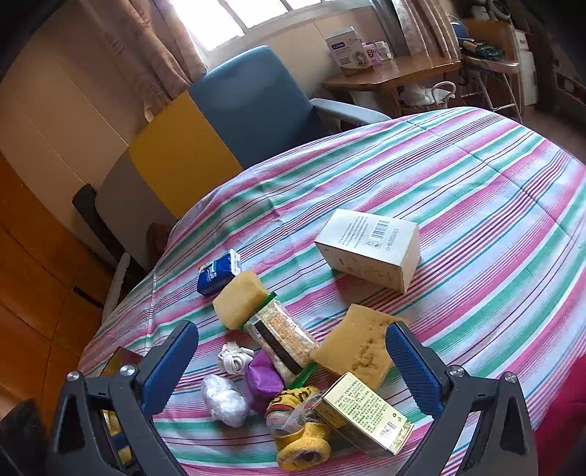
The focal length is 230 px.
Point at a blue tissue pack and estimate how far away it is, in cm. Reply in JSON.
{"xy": [218, 273], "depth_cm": 32.2}
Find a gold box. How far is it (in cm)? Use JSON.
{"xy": [366, 414], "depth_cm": 11.6}
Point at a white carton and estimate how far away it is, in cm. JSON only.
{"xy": [370, 249], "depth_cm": 19.2}
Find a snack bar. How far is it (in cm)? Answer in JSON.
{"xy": [280, 337], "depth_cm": 21.6}
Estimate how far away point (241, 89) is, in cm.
67.5
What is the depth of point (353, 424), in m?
0.110
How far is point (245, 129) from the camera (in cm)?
75.5
